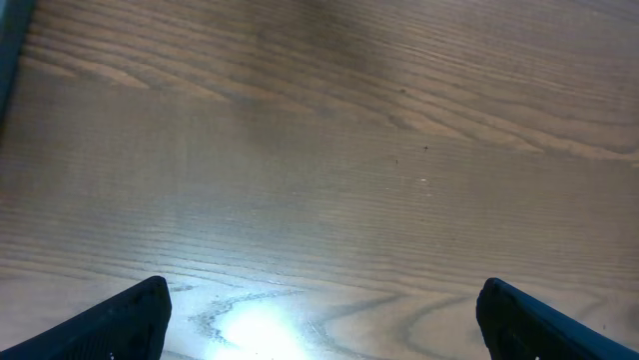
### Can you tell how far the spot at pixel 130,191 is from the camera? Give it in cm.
30.0

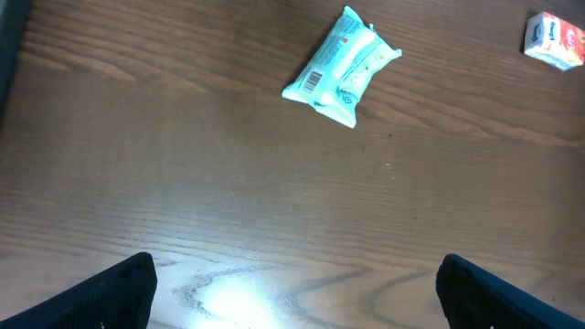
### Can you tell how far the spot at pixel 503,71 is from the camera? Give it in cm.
39.9

